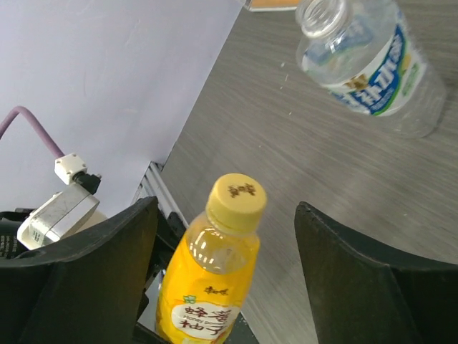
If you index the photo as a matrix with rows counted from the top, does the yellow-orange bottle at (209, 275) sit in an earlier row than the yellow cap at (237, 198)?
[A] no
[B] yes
A
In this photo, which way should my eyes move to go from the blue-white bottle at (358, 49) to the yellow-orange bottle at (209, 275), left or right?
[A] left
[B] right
A
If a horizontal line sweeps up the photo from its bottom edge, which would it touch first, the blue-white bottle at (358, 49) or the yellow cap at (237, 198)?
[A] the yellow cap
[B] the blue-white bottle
A
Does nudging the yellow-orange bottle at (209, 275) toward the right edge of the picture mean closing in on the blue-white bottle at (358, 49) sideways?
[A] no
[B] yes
B
